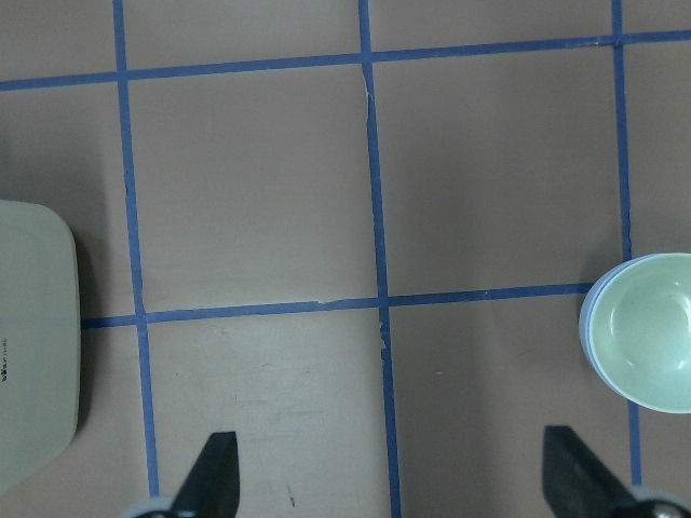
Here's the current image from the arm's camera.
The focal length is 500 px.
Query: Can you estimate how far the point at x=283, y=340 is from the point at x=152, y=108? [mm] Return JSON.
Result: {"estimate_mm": 260}
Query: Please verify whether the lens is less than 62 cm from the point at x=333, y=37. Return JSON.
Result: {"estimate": true}
